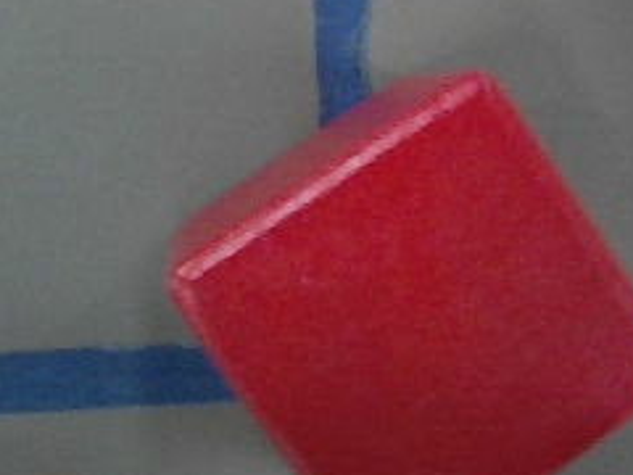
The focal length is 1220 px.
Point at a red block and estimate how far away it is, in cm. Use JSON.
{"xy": [425, 320], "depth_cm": 15.3}
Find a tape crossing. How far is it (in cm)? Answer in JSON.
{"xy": [162, 376], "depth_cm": 20.0}
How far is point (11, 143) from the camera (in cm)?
19.8
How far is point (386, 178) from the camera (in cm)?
15.2
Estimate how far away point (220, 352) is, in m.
0.152
